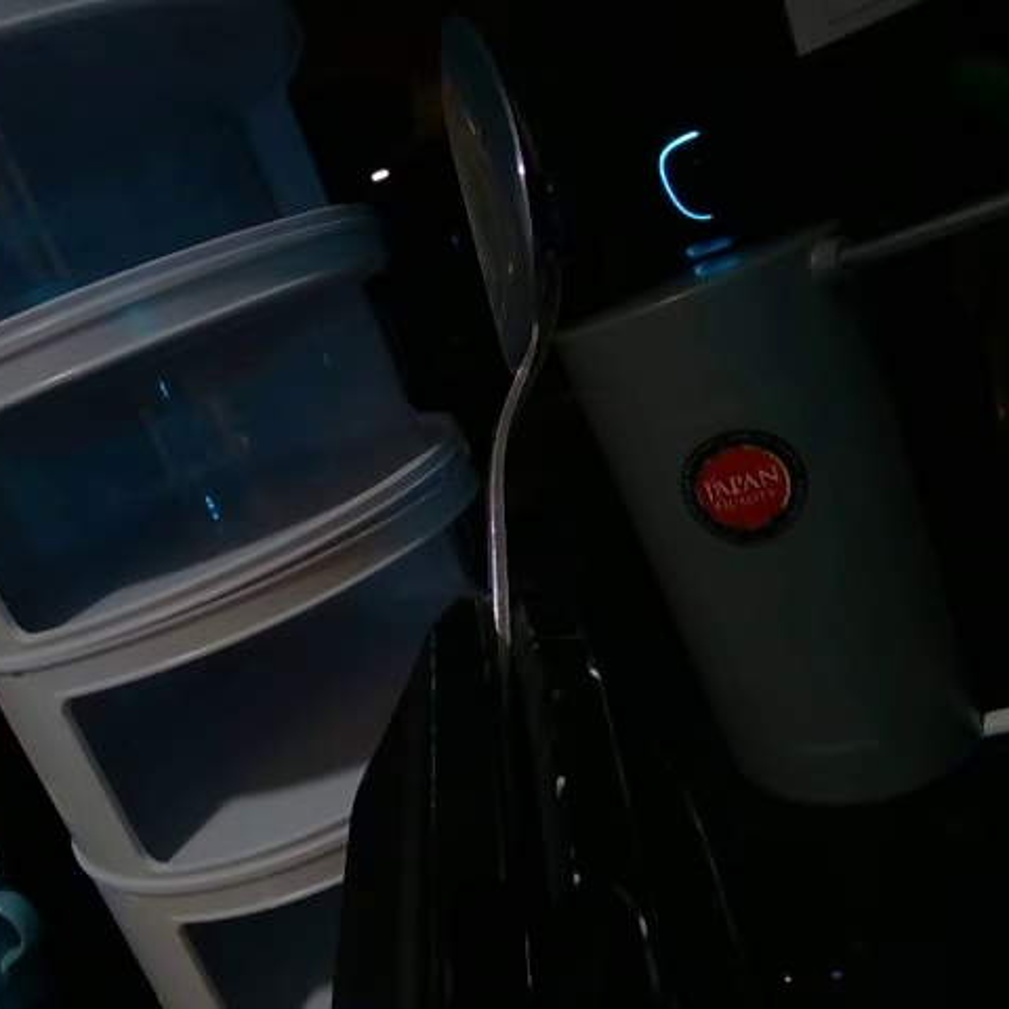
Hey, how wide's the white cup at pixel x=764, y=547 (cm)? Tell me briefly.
The physical width of the white cup at pixel x=764, y=547 comes out to 10.8 cm.
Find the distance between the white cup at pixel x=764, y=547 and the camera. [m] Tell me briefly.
The white cup at pixel x=764, y=547 sits 0.344 m from the camera.
